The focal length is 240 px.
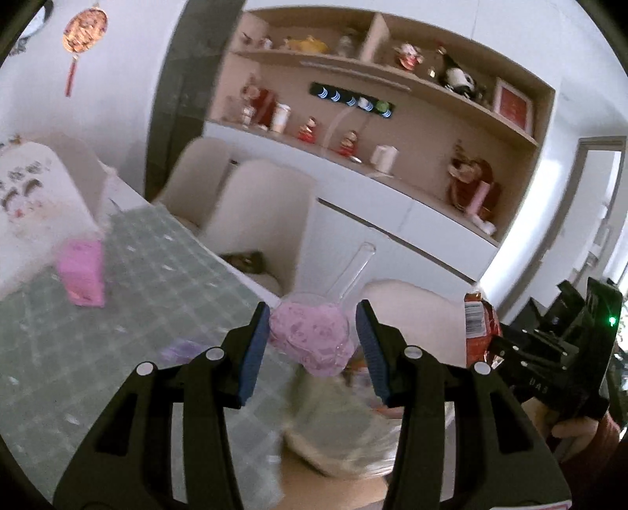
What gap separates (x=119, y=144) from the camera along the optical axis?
1.386 meters

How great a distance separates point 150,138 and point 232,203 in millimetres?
1412

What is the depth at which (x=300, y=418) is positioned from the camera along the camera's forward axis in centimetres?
28.5

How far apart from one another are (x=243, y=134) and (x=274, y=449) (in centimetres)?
128.7

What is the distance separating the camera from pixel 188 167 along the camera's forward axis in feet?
3.531

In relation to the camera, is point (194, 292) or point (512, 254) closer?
point (194, 292)

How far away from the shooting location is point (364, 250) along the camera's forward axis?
1.052 m

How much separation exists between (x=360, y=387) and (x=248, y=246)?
2.707 feet

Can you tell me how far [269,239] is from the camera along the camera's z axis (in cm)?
101.2

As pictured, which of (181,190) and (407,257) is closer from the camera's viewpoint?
(407,257)

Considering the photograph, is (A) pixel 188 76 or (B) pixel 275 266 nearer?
(B) pixel 275 266

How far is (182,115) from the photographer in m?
1.307

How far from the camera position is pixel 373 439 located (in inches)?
8.73

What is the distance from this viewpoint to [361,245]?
1043 millimetres

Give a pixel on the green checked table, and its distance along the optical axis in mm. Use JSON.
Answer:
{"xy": [165, 283], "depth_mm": 388}

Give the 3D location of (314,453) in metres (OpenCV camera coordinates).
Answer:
(0.004, 0.279, 0.245)

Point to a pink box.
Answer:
[83,273]

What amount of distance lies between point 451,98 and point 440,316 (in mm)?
861

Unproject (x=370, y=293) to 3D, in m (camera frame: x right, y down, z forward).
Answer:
(0.108, 0.077, 0.424)

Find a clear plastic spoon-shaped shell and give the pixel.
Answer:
(310, 337)
